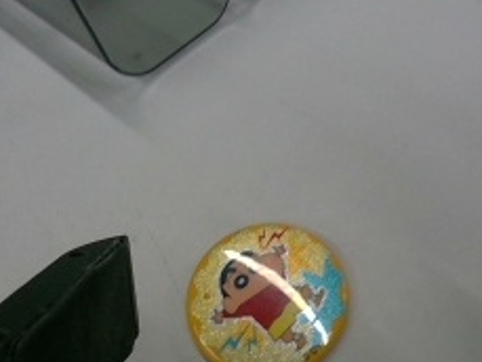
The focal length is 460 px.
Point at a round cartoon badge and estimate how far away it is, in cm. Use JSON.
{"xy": [268, 285], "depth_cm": 12.2}
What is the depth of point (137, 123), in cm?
16.6
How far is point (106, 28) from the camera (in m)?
0.152
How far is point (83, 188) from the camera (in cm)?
15.4
